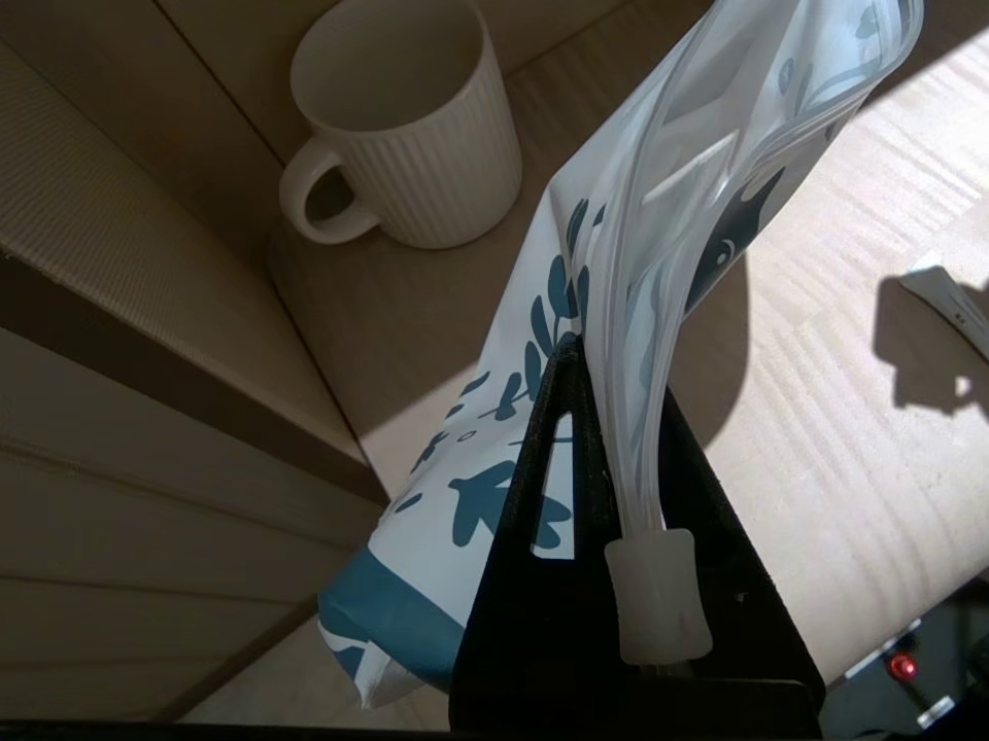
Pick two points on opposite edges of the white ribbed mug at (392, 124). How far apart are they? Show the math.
Actual size ≈ 9.6 cm
Edge pixels: (311, 124), (512, 124)
Apparent size = 512 − 311 = 201 px
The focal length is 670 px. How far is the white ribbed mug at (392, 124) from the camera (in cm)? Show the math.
Distance from the camera = focal length × actual size / apparent size = 670 × 9.6 / 201 = 32.0 cm
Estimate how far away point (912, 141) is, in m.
0.347
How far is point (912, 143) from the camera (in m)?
0.347
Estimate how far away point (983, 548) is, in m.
0.285
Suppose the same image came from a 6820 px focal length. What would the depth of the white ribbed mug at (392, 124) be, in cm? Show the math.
Distance from the camera = focal length × actual size / apparent size = 6820 × 9.6 / 201 = 325.7 cm
